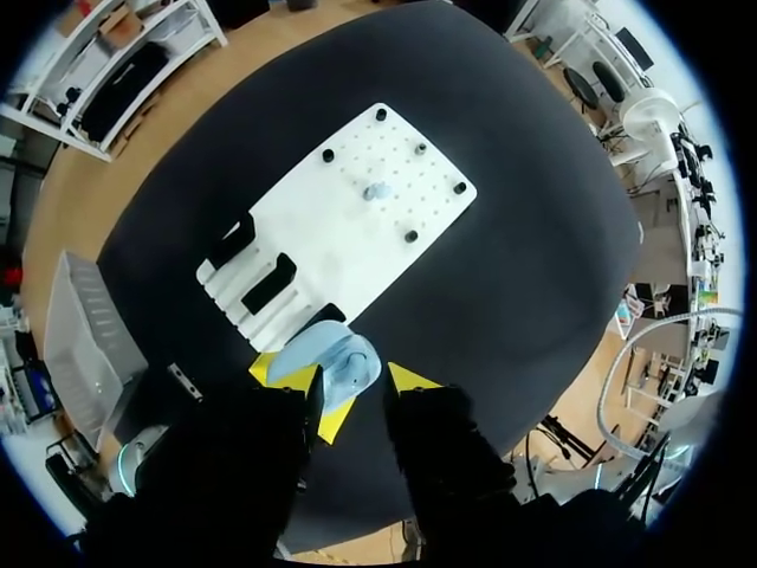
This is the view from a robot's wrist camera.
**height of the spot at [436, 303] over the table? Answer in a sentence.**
Measured up from the table, the spot at [436, 303] is at 0.0cm.

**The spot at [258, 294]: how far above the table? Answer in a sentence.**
Relative to the table, the height of the spot at [258, 294] is 2.9cm.

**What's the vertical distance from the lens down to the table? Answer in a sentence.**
The lens's height over the table is 25.3cm.

